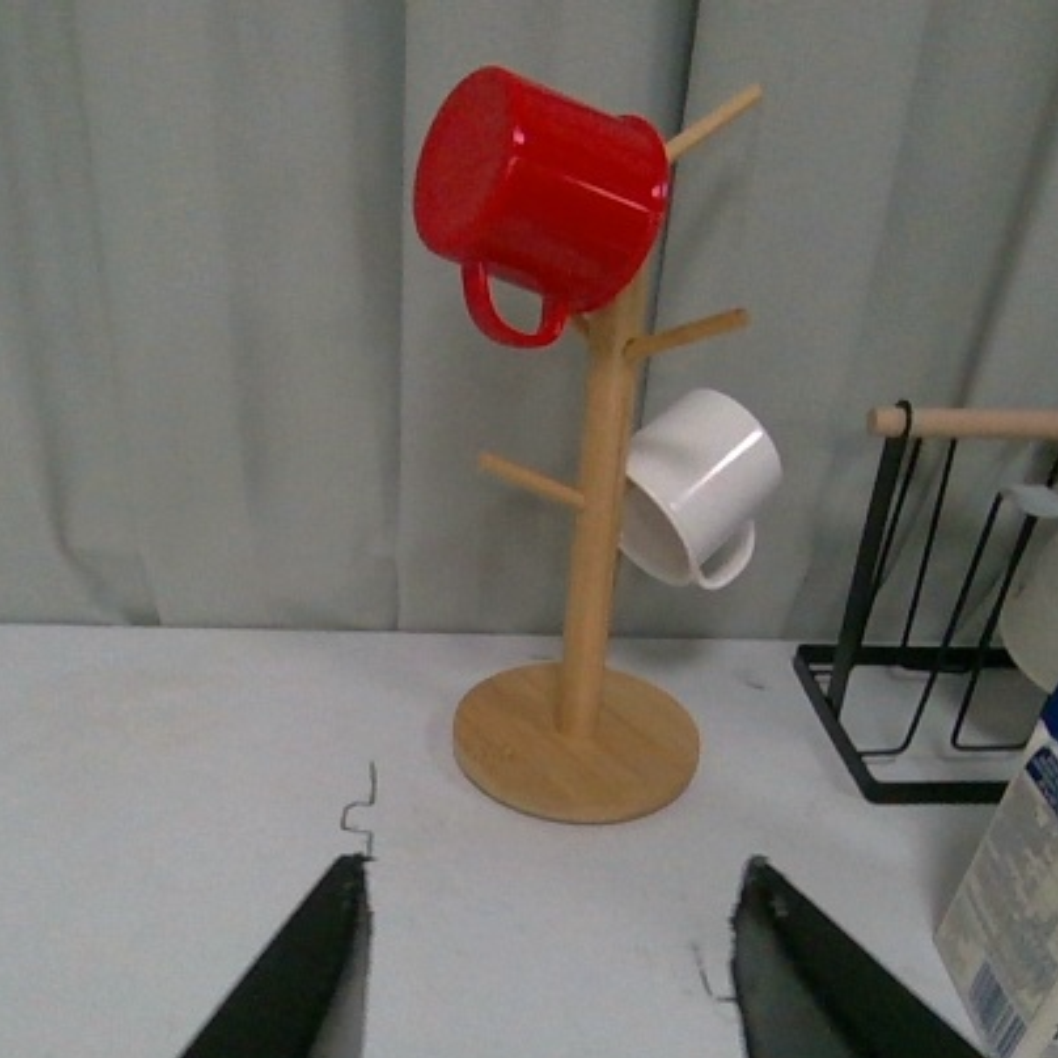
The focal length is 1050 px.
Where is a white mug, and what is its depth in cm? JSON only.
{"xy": [703, 472], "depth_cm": 46.4}
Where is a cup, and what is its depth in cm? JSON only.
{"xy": [538, 189], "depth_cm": 35.0}
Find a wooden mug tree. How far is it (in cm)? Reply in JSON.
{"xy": [569, 739], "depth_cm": 52.5}
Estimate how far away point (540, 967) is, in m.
0.417
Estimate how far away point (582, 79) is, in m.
0.437
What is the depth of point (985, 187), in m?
0.472
